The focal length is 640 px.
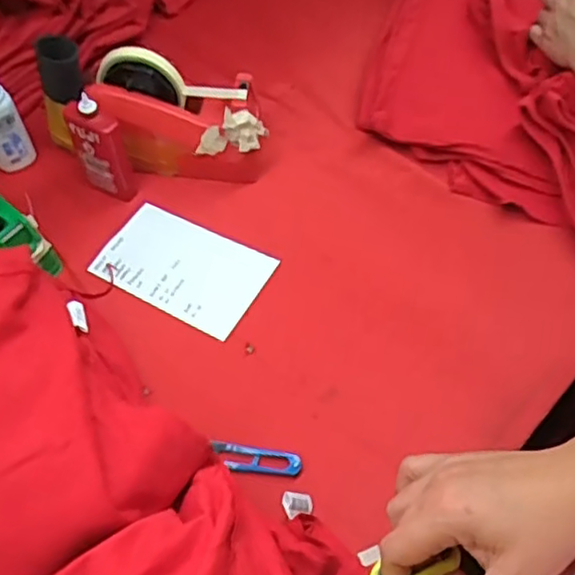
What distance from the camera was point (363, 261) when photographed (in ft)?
2.26

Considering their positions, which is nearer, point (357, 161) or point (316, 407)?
point (316, 407)

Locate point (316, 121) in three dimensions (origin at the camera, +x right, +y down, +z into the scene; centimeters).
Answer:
(3.6, -19.4, 80.7)

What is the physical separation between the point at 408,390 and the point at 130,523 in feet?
0.97

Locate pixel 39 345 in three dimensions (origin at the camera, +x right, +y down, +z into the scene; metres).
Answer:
(-0.196, 0.049, 0.518)

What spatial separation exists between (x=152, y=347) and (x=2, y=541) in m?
0.24

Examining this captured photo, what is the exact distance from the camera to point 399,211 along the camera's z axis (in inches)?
28.54

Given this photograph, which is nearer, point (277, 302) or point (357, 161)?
point (277, 302)

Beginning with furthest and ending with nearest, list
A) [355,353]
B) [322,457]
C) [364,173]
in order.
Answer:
[364,173]
[355,353]
[322,457]

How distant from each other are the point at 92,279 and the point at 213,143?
19.1 cm

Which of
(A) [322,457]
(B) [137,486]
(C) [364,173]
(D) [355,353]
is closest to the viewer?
(B) [137,486]

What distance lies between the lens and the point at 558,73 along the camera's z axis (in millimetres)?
749

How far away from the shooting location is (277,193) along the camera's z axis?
729 millimetres

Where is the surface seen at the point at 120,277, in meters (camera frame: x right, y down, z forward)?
(-0.169, -0.007, 0.671)

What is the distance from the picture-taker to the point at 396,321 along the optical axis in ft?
2.17

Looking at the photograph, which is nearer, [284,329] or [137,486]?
[137,486]

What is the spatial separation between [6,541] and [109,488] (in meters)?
0.07

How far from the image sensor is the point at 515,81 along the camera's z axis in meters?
0.78

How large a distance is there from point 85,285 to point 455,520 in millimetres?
454

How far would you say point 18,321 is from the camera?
52.8 cm

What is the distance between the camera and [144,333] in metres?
0.63

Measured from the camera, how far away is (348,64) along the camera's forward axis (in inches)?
34.67

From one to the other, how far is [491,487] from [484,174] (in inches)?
18.33
